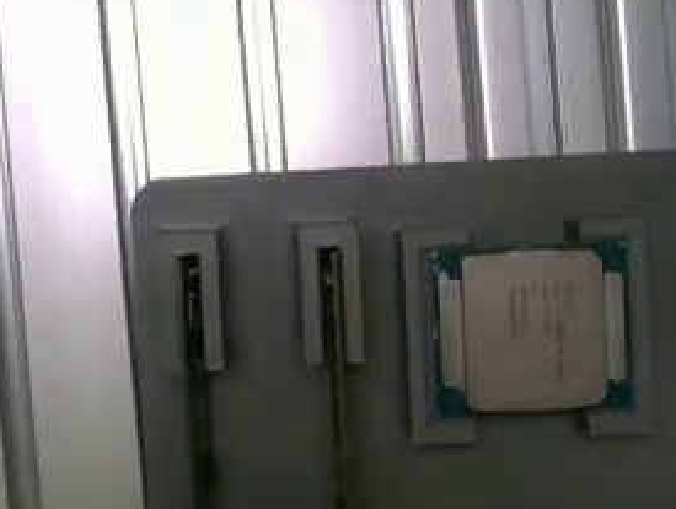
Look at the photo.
distance camera to the processor at [529, 325] (centimeters): 27
the processor at [529, 325]–the spot at pixel [52, 220] distance (centimeters): 13
sensor-to-ram at [335, 330] distance (centimeters): 25
d(the spot at pixel [394, 463], the spot at pixel [345, 355]) (centimeters): 4
the spot at pixel [416, 320] camera depth (centimeters): 26
depth at the spot at pixel [52, 220] (centimeters): 27
